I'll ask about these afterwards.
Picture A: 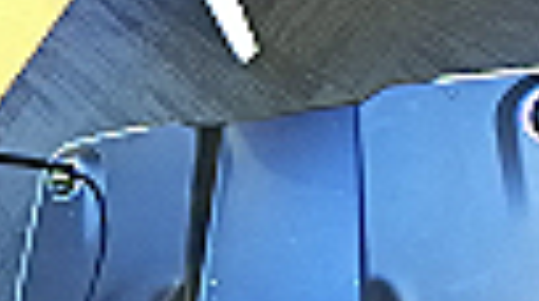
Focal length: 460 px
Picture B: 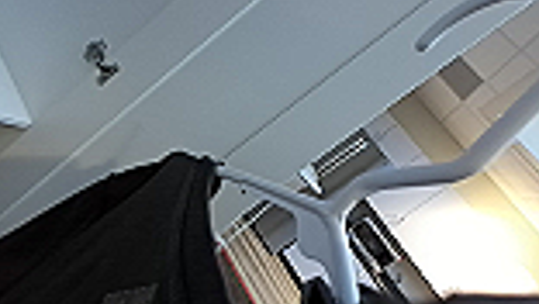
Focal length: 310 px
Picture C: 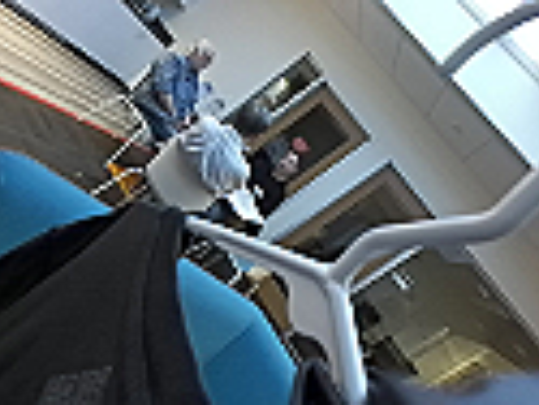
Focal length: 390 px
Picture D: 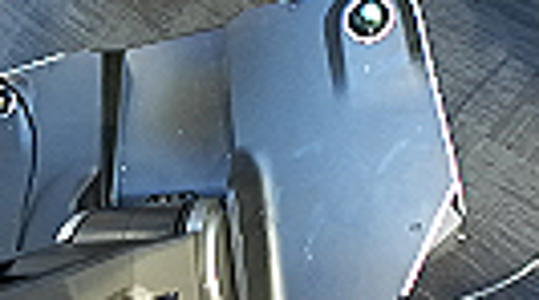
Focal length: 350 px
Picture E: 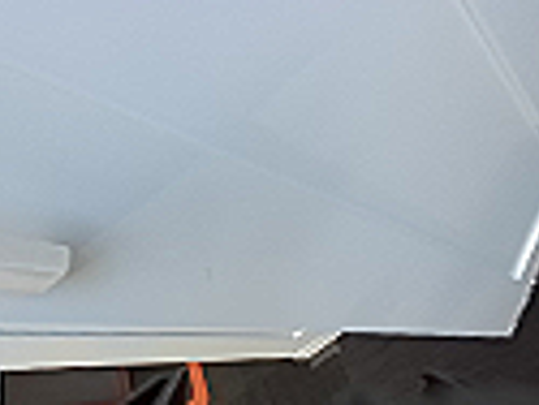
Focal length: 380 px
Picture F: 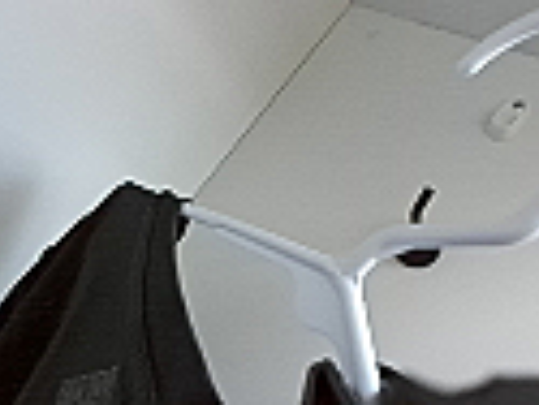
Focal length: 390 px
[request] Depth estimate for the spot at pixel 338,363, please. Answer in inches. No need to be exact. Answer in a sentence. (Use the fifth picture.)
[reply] Relative to the camera, the spot at pixel 338,363 sits at a depth of 38 in.
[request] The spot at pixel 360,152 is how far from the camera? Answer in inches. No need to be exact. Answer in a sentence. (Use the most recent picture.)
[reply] The z-distance from the camera to the spot at pixel 360,152 is 16 in.
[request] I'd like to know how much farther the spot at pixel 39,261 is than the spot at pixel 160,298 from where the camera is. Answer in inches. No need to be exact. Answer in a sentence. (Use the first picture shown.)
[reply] The distance from the camera to the spot at pixel 39,261 minus the distance to the spot at pixel 160,298 comes out to 4 in.
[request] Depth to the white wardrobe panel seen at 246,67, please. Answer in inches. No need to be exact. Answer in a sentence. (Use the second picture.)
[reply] The photo places the white wardrobe panel seen at 246,67 at a depth of 22 in.
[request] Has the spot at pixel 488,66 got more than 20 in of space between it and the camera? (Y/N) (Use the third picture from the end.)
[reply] Y
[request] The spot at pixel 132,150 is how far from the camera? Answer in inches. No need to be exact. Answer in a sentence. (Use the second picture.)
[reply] Relative to the camera, the spot at pixel 132,150 sits at a depth of 22 in.
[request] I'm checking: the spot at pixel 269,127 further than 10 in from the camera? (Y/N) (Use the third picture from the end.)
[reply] Y
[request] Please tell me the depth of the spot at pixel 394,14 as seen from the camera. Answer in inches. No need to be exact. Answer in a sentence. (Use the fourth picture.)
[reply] The depth of the spot at pixel 394,14 is 17 in.
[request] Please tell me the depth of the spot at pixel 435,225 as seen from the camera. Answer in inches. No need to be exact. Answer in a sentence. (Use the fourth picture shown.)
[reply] The distance from the camera to the spot at pixel 435,225 is 15 in.
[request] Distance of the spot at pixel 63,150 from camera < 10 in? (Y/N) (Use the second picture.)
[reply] N
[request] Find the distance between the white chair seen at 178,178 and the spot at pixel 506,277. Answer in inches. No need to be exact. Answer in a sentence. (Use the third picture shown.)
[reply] The direct distance between the white chair seen at 178,178 and the spot at pixel 506,277 works out to 134 in.
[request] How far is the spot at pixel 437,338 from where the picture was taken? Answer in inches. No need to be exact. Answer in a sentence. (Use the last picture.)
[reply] The range from the camera to the spot at pixel 437,338 is 13 in.
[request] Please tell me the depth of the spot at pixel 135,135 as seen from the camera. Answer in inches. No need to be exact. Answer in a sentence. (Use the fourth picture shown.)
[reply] The spot at pixel 135,135 sits 20 in from the camera.
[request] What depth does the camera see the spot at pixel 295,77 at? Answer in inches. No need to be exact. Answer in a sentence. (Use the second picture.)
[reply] Relative to the camera, the spot at pixel 295,77 sits at a depth of 21 in.
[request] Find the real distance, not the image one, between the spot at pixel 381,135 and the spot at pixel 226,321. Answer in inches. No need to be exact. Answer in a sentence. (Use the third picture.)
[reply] A straight line from the spot at pixel 381,135 to the spot at pixel 226,321 would be 140 in long.
